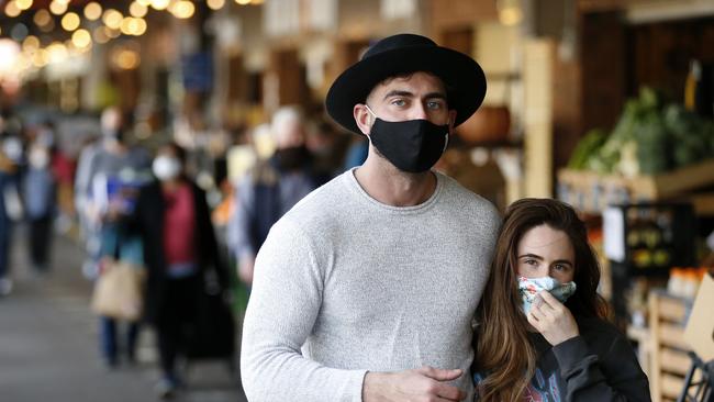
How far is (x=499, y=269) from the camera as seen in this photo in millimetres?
3254

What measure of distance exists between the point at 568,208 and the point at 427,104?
1.45 ft

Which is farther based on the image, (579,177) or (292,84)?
(292,84)

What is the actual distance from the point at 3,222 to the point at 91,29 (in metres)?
26.4

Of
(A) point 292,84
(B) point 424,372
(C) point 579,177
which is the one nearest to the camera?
(B) point 424,372

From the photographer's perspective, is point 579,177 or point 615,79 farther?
point 615,79

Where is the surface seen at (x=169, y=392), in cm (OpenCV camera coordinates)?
(-128, 131, 917)

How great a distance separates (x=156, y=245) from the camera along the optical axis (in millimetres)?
8977

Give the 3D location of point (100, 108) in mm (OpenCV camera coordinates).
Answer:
(-7041, -2548, 36875)

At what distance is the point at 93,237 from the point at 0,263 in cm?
224

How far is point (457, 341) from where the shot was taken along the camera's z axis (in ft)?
10.6

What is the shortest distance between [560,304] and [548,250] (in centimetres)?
15

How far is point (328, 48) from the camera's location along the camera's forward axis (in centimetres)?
1859

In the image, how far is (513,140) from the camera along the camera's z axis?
37.5 feet

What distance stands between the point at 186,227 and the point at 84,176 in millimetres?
3755

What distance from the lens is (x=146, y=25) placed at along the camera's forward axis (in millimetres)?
32750

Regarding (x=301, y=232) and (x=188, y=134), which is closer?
(x=301, y=232)

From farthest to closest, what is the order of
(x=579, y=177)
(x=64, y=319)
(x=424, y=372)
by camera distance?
(x=64, y=319)
(x=579, y=177)
(x=424, y=372)

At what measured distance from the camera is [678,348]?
607 centimetres

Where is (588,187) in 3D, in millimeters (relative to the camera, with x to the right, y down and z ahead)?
(1451, -86, 8430)

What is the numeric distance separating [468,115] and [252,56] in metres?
19.5

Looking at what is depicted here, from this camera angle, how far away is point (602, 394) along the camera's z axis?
3084 mm

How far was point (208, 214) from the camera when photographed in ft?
30.3
